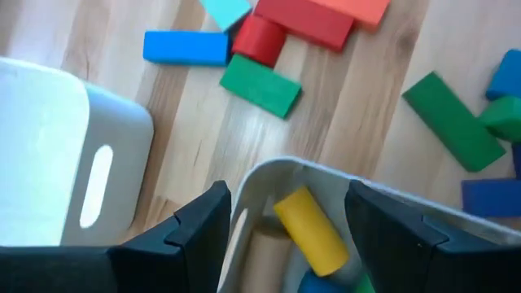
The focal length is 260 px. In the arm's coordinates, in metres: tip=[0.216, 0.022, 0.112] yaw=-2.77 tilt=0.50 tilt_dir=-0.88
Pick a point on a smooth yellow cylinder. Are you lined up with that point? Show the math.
Smooth yellow cylinder: at (308, 225)
Spot straight below the gripper: (297, 189)
Offset right in the image: about 0.007 m
Offset up in the image: about -0.024 m
Image right, in the arm's axes = (cos(yaw), sin(yaw)) = (cos(-2.77), sin(-2.77)) = (-0.932, -0.363)
Image up, in the arm's axes = (-sin(yaw), cos(yaw)) = (0.363, -0.932)
Move = offset right * image right + offset up * image up = 0.007 * (-0.932, -0.363) + (-0.024) * (0.363, -0.932) = (-0.015, 0.020) m
Target = tip + move = (0.216, 0.022) + (-0.015, 0.020) = (0.201, 0.042) m
Distance to move = sqrt((-0.015)^2 + 0.020^2) = 0.025 m
Lined up (within 0.02 m)? 0.025 >= 0.02, so no
